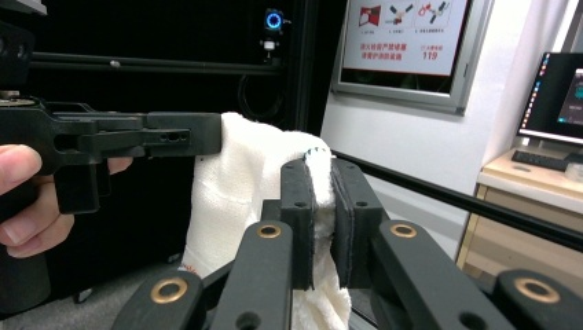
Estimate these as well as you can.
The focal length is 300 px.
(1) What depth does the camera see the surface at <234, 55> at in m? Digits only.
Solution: 1.22
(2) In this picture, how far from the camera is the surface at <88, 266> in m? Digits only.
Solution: 1.23
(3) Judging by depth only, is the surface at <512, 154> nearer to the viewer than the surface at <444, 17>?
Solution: no
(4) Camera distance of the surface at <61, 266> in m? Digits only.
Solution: 1.16
